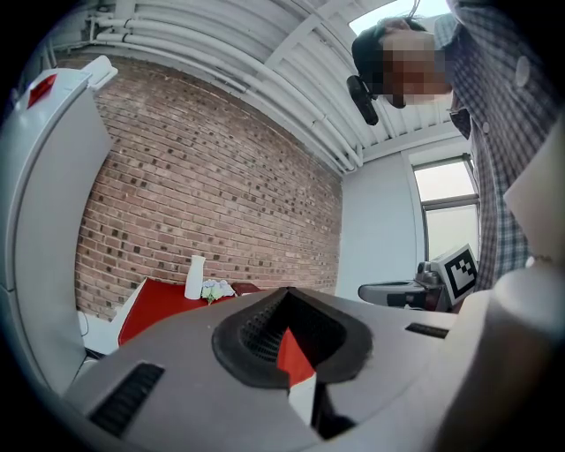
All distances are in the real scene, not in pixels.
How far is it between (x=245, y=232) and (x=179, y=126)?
1.006 meters

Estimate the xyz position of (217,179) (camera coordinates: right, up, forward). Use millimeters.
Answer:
(-509, 344, 928)

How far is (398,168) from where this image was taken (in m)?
1.521

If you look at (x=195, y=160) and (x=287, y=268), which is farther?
(x=287, y=268)

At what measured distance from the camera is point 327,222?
1763mm

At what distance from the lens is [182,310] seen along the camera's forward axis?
1.469 ft

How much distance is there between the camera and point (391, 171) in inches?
62.84

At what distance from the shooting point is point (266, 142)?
48.44 inches

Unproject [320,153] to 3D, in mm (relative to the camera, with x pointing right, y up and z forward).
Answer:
(526, 1034, 1761)

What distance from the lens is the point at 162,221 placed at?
2.242 feet

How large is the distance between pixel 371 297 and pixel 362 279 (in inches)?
72.28

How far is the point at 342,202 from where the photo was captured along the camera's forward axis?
82.44 inches

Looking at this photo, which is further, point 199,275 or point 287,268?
point 287,268

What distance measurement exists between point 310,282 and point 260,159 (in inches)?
56.29

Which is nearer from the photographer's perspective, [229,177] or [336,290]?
[229,177]

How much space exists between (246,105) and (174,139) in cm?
84.4

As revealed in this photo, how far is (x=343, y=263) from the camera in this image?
1861 mm
